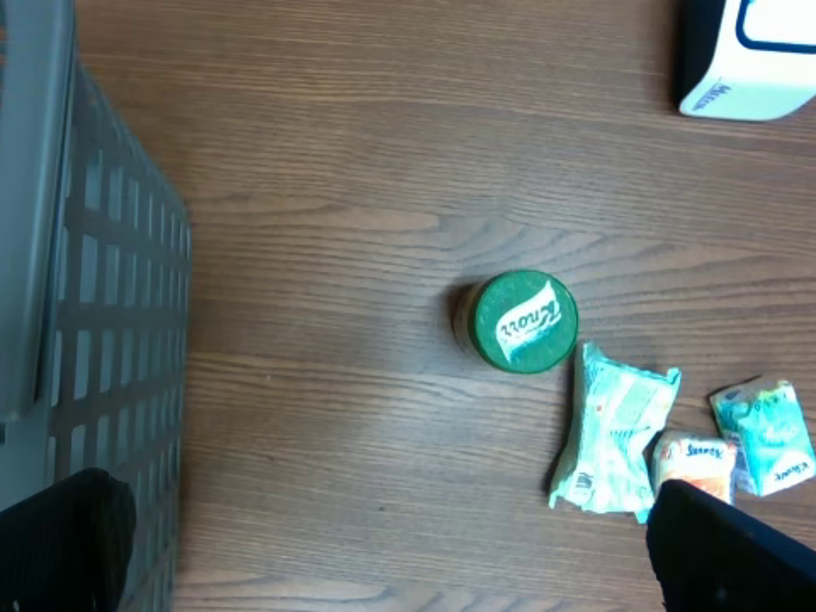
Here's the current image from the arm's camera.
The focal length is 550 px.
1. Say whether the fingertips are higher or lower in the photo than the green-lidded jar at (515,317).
lower
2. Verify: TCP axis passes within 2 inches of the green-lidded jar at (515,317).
no
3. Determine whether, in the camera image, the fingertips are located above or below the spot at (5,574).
above
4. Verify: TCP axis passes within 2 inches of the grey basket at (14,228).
no
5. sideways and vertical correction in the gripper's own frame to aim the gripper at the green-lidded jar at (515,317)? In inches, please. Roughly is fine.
right by 3 inches; down by 3 inches
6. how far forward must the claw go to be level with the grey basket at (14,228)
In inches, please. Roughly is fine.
3 inches
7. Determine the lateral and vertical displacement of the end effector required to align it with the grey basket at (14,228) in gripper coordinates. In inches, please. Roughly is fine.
left by 4 inches; up by 1 inch
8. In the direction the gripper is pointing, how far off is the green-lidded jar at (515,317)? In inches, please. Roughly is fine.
9 inches
